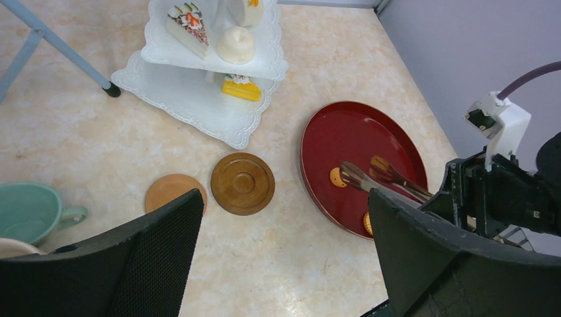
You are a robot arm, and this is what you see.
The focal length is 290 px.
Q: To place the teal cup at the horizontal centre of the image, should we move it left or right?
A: Right.
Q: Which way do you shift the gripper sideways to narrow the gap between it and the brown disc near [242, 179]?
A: Left.
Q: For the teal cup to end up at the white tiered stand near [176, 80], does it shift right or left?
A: Right.
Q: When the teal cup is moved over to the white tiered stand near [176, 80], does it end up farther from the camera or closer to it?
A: Farther.
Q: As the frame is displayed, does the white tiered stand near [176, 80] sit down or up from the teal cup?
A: Up.
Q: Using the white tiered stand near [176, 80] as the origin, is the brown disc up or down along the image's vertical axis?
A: Down.
